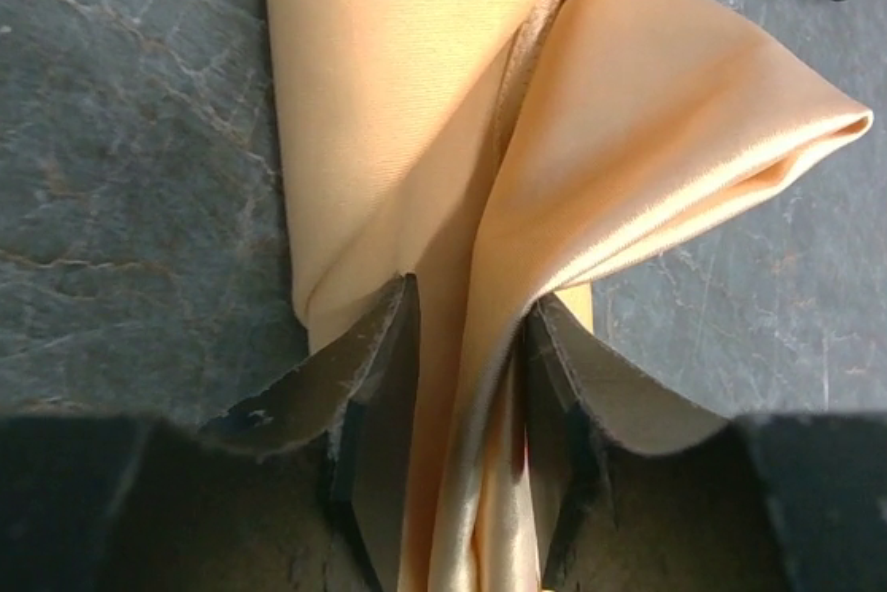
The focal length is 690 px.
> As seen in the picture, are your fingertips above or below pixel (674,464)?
Above.
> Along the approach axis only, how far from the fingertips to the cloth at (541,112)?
1.1in.
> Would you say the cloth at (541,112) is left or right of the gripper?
Right.
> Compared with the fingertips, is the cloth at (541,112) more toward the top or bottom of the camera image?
Top.
